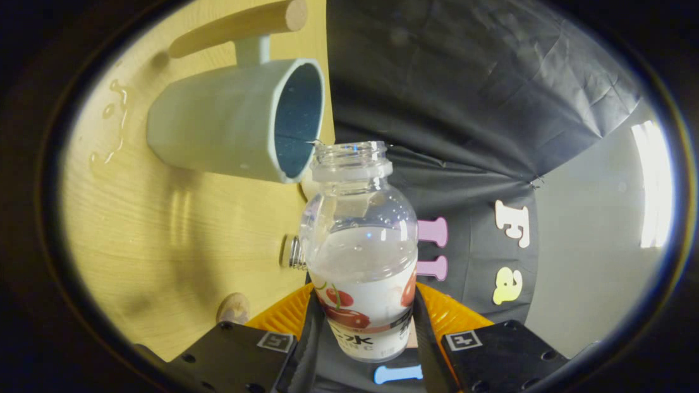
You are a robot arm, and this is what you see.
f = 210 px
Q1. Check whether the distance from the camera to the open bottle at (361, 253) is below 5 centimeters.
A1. no

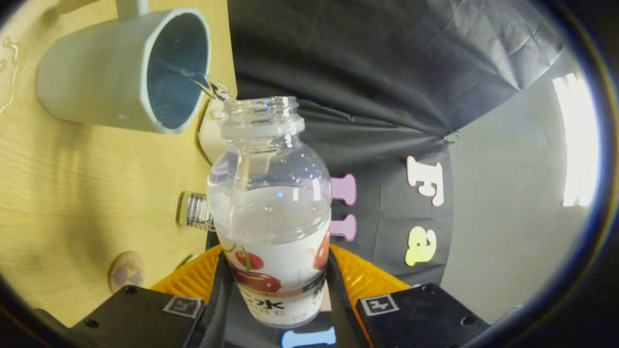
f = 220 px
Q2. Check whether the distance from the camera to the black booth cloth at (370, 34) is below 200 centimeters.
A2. yes

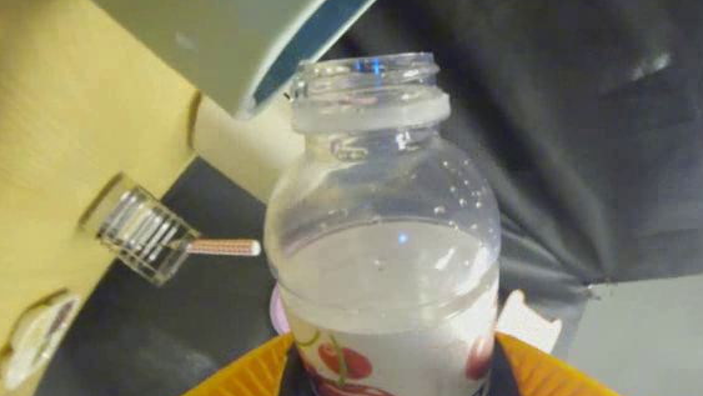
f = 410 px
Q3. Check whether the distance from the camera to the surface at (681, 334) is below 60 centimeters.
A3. no

